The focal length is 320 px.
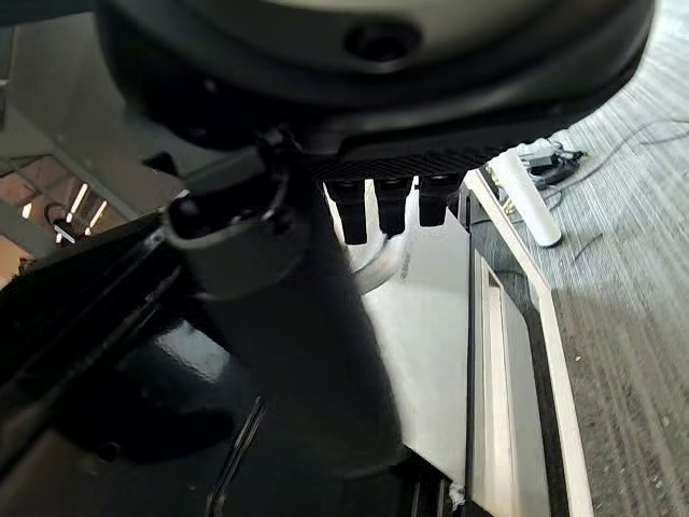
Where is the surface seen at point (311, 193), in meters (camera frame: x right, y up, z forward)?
(-0.006, 0.014, 0.062)

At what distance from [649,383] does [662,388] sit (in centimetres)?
1.7

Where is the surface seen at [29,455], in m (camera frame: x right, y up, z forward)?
(-0.086, -0.051, 0.087)

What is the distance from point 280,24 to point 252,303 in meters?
0.043

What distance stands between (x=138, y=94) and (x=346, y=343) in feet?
0.183

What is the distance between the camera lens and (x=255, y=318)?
2.43 inches

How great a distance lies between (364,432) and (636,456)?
2.010ft

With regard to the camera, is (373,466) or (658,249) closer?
(373,466)

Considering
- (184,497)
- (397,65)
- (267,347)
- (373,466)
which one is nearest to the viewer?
(397,65)

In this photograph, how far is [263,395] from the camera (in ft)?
0.230

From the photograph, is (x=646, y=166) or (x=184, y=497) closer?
(x=184, y=497)

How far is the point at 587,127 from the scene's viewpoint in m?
1.021

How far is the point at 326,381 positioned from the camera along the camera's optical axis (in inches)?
2.82

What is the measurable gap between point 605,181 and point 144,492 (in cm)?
110.5

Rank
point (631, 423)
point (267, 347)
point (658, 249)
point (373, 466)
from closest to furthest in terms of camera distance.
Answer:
point (267, 347) < point (373, 466) < point (631, 423) < point (658, 249)

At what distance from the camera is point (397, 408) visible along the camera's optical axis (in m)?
0.090

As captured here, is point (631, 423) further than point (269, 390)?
Yes

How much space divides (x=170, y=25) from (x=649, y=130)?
4.011 feet

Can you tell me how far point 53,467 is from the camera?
0.092 meters

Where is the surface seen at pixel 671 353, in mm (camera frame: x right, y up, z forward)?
(526, -135, 514)

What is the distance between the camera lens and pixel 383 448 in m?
0.085

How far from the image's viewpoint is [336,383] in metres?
0.072

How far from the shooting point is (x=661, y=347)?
529 mm
